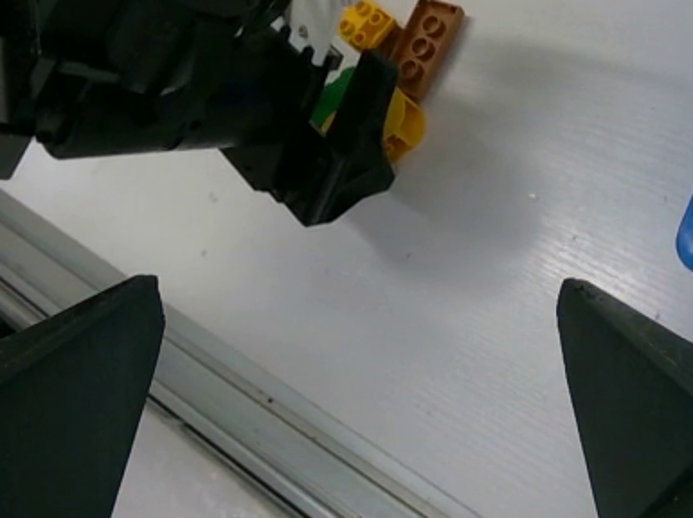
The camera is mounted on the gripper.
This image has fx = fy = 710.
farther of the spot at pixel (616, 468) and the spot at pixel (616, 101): the spot at pixel (616, 101)
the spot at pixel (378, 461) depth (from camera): 42 cm
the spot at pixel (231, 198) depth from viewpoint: 51 cm
